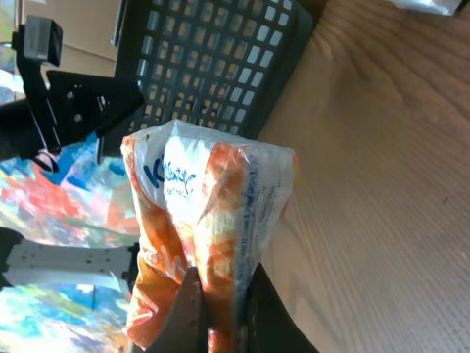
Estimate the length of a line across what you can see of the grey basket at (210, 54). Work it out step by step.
True size: about 28.1 cm
Edge pixels: (116, 69), (293, 69)
Size in the image = 293 - 116 = 177 px
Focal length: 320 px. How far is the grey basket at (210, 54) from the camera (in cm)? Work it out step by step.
Depth = focal length * true size / size in the image = 320 * 28.1 / 177 = 50.8 cm
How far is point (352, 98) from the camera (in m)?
0.35
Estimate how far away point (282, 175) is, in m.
0.08
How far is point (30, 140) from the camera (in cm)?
32.4
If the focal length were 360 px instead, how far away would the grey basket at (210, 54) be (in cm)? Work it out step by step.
Depth = focal length * true size / size in the image = 360 * 28.1 / 177 = 57.2 cm
